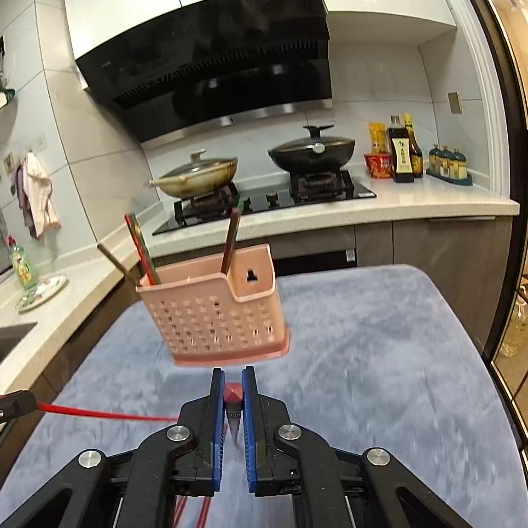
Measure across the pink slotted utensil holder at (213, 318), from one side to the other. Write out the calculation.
Physical span ≈ 16.0 cm
Edge pixels: (200, 257), (224, 364)
Span in pixels = √((224 - 200)² + (364 - 257)²) = 110 px
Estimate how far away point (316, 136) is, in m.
0.823
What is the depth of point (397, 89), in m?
0.854
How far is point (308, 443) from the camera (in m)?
0.072
